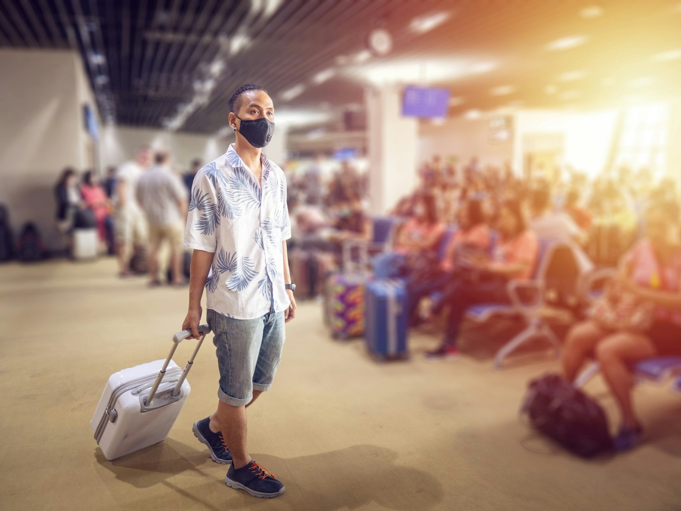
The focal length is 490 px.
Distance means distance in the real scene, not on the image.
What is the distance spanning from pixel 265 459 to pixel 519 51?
10.00 m

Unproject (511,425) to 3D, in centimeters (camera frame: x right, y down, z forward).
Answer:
(104, 103, 295)

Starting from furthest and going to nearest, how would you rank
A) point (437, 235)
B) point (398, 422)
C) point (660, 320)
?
point (437, 235) → point (660, 320) → point (398, 422)

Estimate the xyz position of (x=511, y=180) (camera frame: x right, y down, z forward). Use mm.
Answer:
(4311, -1883, 12246)

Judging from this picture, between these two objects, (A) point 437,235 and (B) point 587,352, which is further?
(A) point 437,235

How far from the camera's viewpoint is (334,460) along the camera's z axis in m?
2.01

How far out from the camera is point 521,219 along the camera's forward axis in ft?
13.9

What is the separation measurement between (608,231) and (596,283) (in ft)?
3.01

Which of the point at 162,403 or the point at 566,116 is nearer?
the point at 162,403

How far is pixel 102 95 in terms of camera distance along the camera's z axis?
660 inches

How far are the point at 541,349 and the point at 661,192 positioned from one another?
6.68 feet

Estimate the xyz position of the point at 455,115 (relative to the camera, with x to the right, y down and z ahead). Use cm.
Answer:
(479, -580, 2026)

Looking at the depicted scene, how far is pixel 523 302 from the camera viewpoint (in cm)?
422

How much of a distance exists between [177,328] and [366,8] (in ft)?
22.3

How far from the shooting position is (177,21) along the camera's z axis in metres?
8.52

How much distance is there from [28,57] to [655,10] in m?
10.6

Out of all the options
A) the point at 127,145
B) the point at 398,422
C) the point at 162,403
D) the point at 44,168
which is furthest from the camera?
the point at 127,145

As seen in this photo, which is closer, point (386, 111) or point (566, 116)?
point (386, 111)

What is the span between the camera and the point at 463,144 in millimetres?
20591

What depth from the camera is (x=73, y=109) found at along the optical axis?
946 cm

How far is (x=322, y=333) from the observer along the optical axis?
480 centimetres

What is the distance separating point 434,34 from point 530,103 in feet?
33.1

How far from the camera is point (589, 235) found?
18.2ft
